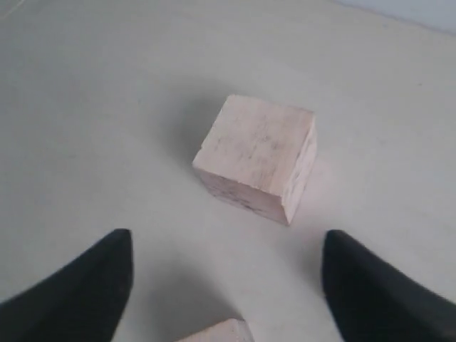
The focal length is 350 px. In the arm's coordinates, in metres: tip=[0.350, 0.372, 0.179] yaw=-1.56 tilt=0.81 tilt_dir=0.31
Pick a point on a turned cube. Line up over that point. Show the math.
Turned cube: pixel (256, 157)
Going straight down, the gripper lands at: (290, 286)
Offset right in the image ≈ -0.011 m
Offset up in the image ≈ 0.086 m
Image right, in the arm's axes = (cos(yaw), sin(yaw)) = (cos(-1.56), sin(-1.56)) = (0.011, -1.000)
Image up, in the arm's axes = (-sin(yaw), cos(yaw)) = (1.000, 0.011)
Move = offset right × image right + offset up × image up = -0.011 × (0.011, -1.000) + 0.086 × (1.000, 0.011) = (0.086, 0.012) m
New position = tip + move = (0.350, 0.372) + (0.086, 0.012) = (0.436, 0.384) m
Distance to move = √(0.086² + 0.012²) = 0.087 m
Lined up before the move (within 0.02 m)? 0.087 ≥ 0.02, so no
